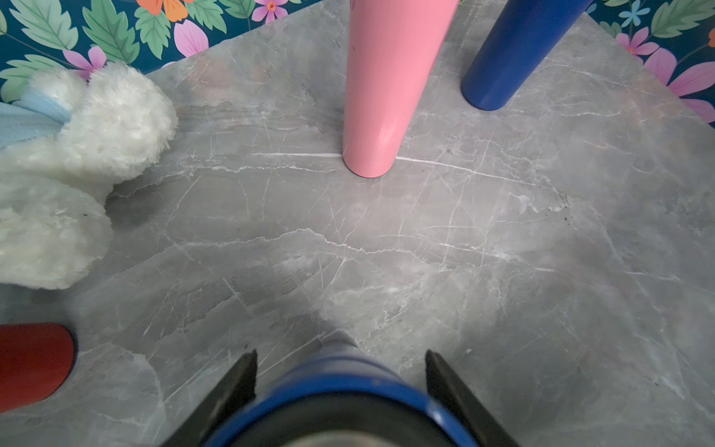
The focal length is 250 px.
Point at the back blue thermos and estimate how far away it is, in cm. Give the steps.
Position in the image: (507, 54)
Edge pixels: (495, 22), (542, 61)
Apparent span = √((542 − 495)² + (61 − 22)²) = 61 px
True span ≈ 6.1 cm
Distance from the camera = focal length × true span / apparent span = 250 × 6.1 / 61 = 25.0 cm
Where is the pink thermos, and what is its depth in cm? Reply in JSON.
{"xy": [378, 96], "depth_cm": 17.7}
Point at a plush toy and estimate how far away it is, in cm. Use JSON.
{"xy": [77, 154], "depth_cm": 20.8}
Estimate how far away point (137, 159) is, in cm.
22.7
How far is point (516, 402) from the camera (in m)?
0.233
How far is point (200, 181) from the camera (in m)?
0.282
